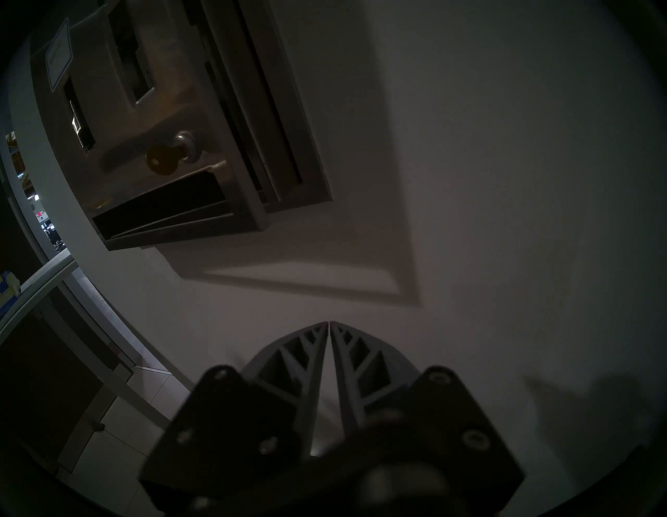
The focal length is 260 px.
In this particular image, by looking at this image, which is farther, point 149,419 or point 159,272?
point 149,419

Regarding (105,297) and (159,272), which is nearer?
(159,272)

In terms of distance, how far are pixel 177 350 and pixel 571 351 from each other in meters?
0.750

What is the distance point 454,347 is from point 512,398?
16.7 centimetres

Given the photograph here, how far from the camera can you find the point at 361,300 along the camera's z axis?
0.325 meters

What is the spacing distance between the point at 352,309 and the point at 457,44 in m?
0.299

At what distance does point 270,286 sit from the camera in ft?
1.165

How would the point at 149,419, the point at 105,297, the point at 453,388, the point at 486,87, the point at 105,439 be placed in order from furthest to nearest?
the point at 105,439 > the point at 149,419 > the point at 105,297 > the point at 486,87 > the point at 453,388

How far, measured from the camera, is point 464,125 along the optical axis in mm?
192

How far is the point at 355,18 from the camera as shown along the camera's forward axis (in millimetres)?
167

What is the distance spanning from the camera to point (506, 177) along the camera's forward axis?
0.667 feet

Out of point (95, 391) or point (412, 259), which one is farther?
point (95, 391)

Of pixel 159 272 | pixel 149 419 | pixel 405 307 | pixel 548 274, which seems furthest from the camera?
pixel 149 419

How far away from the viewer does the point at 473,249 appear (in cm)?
24.8

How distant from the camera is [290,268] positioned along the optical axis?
325mm

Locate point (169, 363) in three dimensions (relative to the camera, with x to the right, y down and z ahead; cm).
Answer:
(-43.4, 29.2, 63.5)

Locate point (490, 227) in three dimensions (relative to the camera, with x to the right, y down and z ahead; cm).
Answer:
(15.5, -2.7, 23.1)

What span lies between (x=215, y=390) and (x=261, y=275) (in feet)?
0.934

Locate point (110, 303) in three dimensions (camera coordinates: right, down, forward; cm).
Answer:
(-52.8, 11.5, 54.0)

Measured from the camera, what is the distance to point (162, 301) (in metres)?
0.457

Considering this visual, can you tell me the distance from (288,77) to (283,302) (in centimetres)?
27.6

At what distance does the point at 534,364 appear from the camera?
1.003 feet

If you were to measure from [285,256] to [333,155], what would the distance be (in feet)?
0.459
